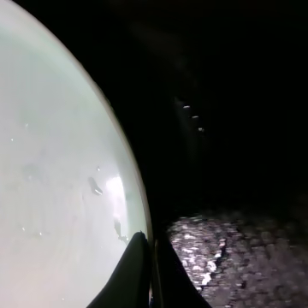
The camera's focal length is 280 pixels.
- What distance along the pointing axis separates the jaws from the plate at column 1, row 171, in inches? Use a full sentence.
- Looking down the gripper's axis, the fingertips are behind the plate at column 1, row 171 by 1.4 in.
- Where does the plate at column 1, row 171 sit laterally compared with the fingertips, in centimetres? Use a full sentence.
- The left/right displacement of the plate at column 1, row 171 relative to the tool tip is 6.4 cm left.
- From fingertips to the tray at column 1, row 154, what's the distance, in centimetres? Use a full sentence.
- The tray at column 1, row 154 is located 7.6 cm from the end effector's fingertips.
